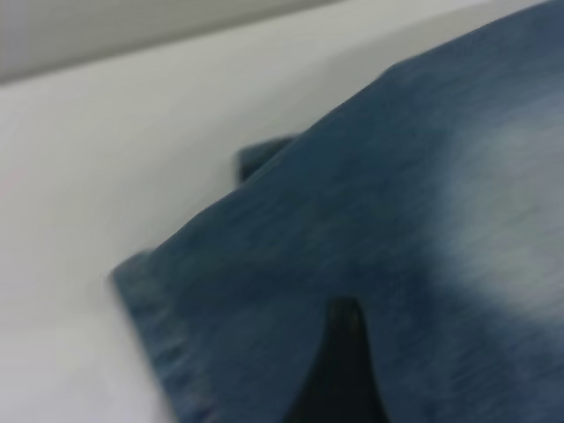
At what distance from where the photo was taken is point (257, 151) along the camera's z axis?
0.836 feet

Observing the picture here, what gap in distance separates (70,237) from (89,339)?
4.8 centimetres

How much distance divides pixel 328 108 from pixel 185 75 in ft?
0.24

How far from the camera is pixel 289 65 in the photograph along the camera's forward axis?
27.7 cm

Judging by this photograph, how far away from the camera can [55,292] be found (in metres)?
0.24

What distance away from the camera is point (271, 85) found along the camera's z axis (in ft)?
0.90

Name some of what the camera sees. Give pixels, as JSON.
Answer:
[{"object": "pants", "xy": [370, 247]}]

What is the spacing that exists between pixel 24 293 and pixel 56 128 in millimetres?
79

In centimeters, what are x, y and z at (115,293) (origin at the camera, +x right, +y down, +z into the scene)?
(-7.6, 3.4, 24.0)

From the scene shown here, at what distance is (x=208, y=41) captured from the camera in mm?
278

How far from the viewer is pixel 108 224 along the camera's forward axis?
0.818 feet

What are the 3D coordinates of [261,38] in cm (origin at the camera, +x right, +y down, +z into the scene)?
(-1.4, -9.3, 28.1)

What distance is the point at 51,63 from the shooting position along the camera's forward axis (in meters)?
0.28

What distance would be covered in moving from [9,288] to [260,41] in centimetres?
16.8

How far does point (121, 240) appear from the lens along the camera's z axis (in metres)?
0.25
